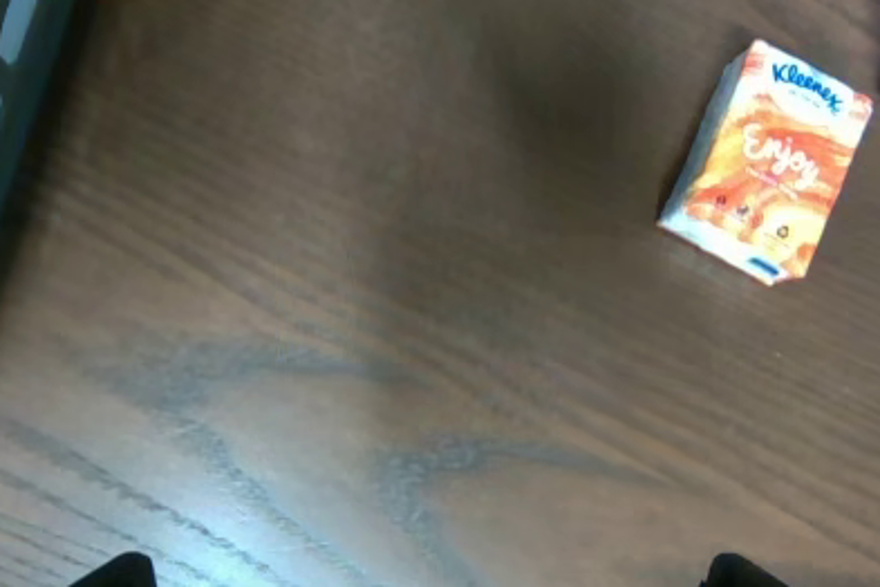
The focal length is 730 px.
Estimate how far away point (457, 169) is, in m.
0.275
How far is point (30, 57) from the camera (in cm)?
23.0
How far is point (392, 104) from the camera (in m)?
0.275
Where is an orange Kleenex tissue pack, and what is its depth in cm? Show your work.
Location: (780, 135)
Opposite edges: (726, 261), (811, 69)
Span in the image = sqrt((811 - 726)**2 + (261 - 69)**2) = 210 px
Real span ~ 7.5 cm
Distance = focal length * real span / span in the image = 730 * 7.5 / 210 = 26.1 cm
